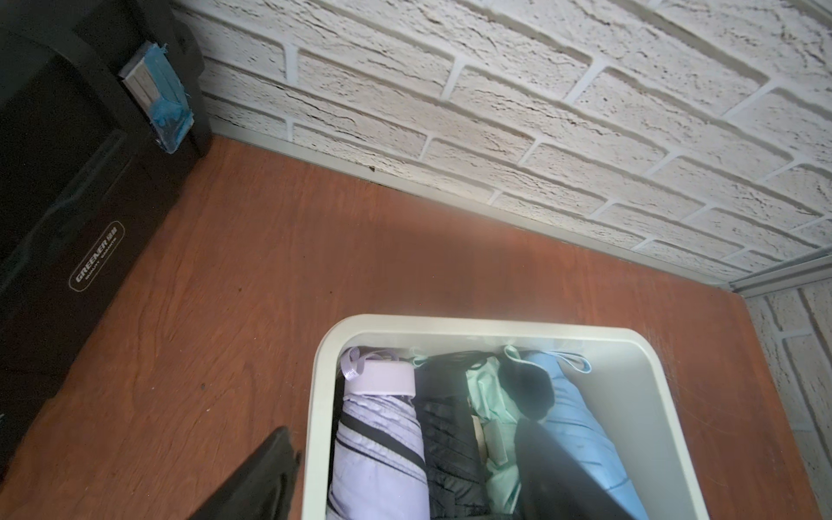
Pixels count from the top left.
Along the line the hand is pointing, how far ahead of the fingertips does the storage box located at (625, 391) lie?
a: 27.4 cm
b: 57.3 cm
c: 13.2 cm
c

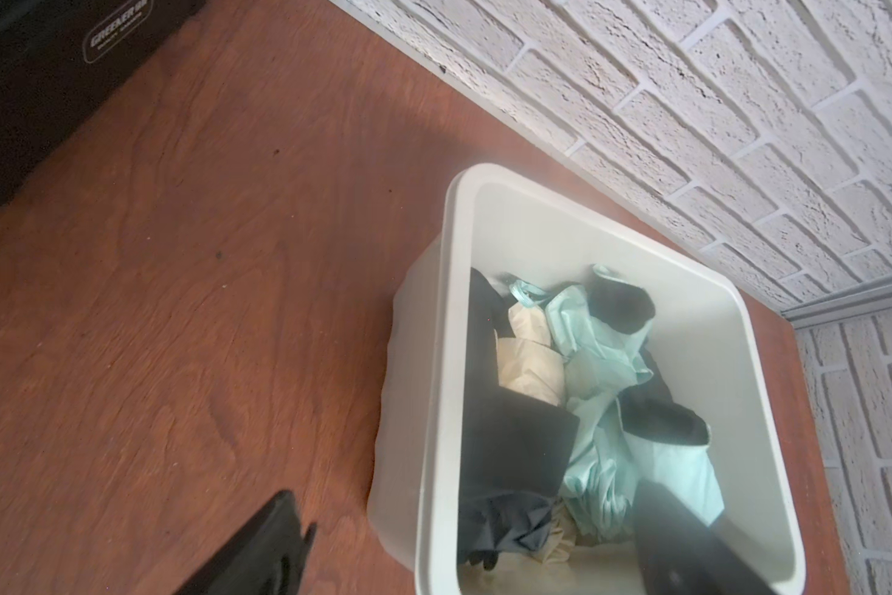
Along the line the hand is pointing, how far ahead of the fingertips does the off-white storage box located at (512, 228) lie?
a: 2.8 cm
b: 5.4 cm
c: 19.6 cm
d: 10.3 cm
c

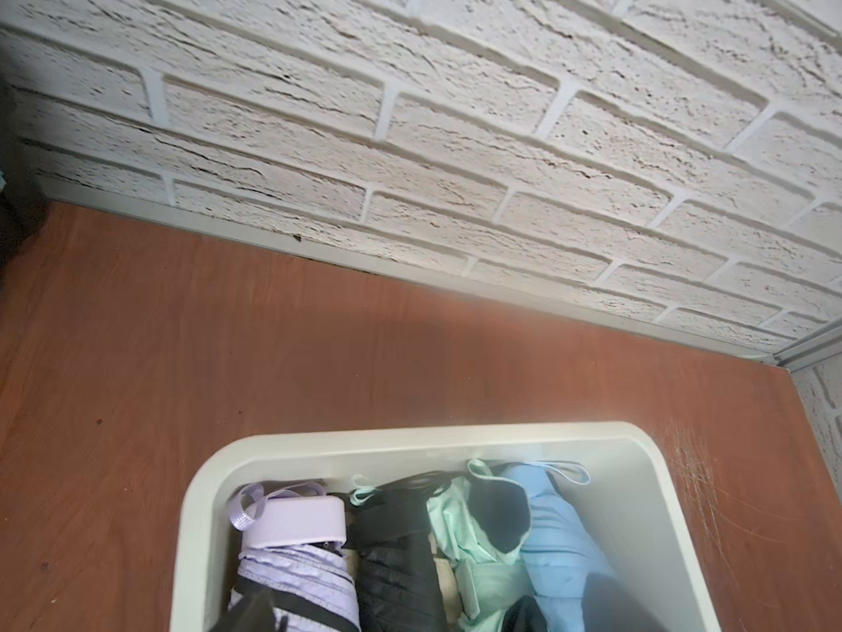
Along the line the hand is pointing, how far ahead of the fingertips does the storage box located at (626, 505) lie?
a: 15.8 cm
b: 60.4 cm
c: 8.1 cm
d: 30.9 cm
a

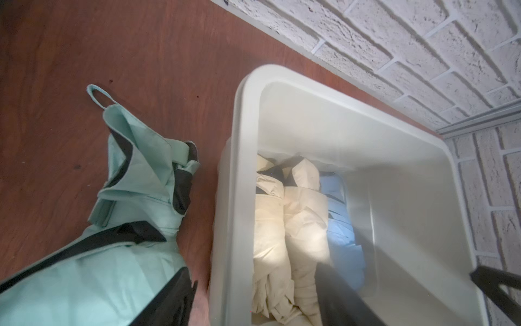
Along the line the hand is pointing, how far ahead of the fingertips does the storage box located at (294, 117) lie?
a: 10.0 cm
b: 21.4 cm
a

